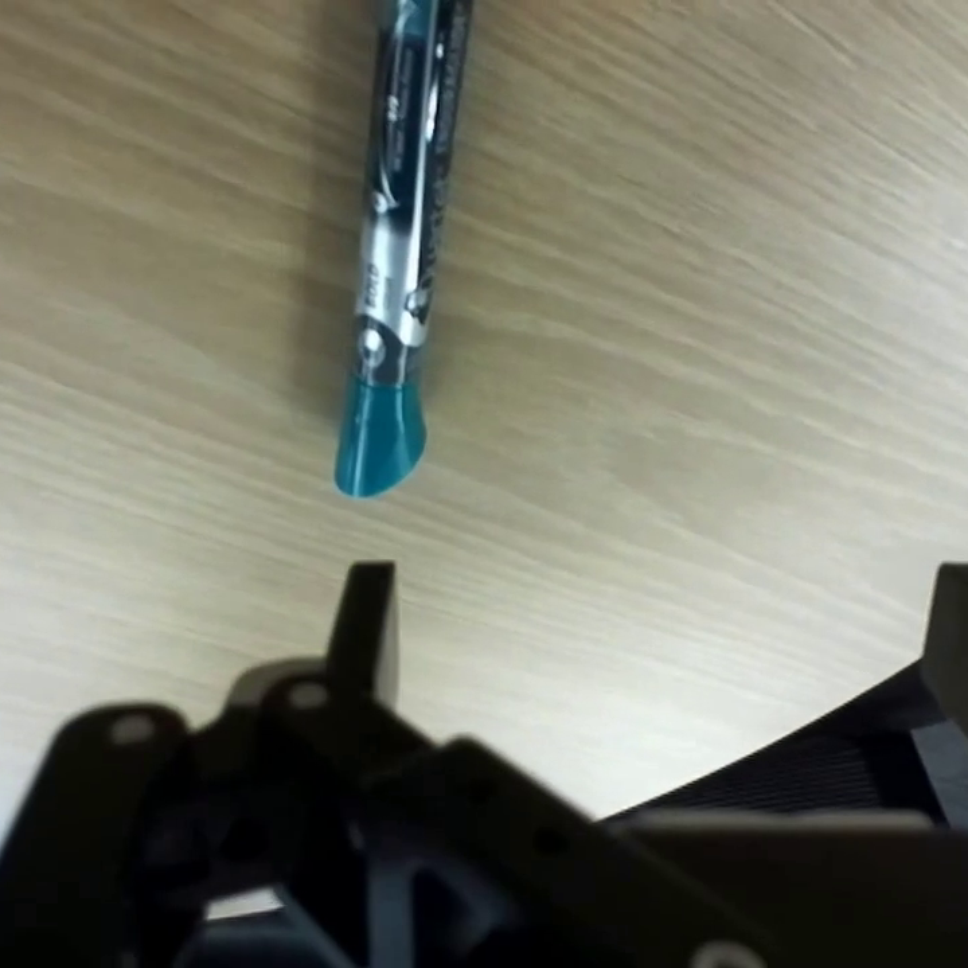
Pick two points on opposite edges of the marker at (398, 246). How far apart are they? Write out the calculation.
Physical size: about 1.4 cm
Edge pixels: (362, 243), (436, 250)
Size in pixels = sqrt((436 - 362)^2 + (250 - 243)^2) = 74 px
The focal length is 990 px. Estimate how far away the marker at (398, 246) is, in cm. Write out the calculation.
Depth = focal length * physical size / size in pixels = 990 * 1.4 / 74 = 18.7 cm
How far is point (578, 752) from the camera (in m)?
0.386
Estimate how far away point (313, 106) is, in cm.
18.1
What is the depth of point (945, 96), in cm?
18.9
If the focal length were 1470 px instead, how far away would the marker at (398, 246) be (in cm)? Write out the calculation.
Depth = focal length * physical size / size in pixels = 1470 * 1.4 / 74 = 27.8 cm
